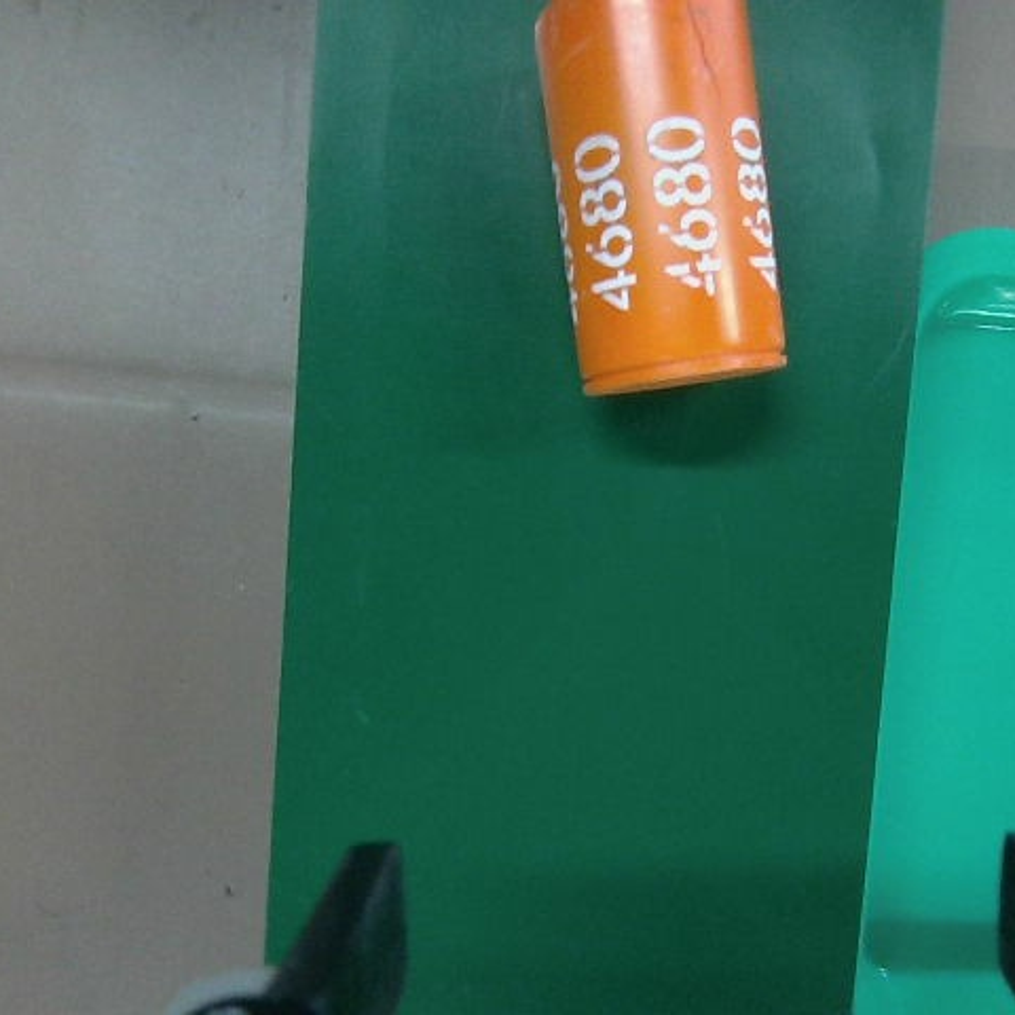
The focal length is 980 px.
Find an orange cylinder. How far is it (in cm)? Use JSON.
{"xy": [650, 79], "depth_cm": 19.5}
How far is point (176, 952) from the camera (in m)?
0.303
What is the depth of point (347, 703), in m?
0.231
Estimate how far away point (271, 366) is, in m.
0.295
